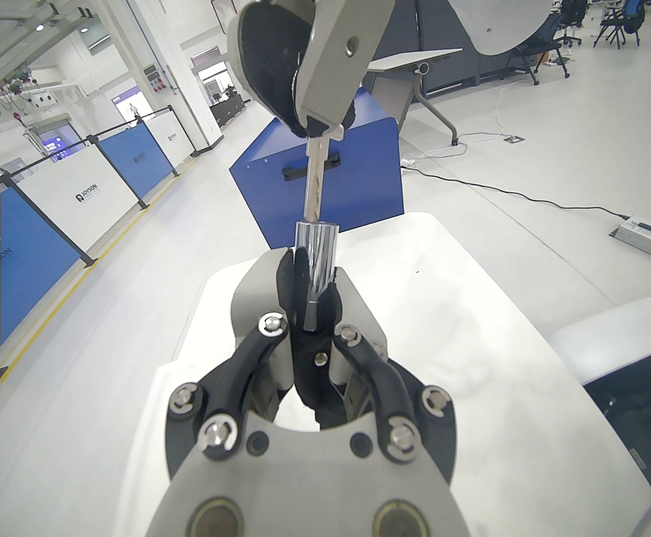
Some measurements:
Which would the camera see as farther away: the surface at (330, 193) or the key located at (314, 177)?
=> The surface at (330, 193).
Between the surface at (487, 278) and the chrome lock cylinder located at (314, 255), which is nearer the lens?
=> The chrome lock cylinder located at (314, 255).
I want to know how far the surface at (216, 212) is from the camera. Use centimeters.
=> 269.4 cm.
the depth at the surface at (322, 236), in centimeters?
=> 10.6 cm.
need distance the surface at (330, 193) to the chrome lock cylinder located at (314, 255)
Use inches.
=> 21.9 in.
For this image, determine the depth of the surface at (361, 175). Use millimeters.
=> 587 mm.
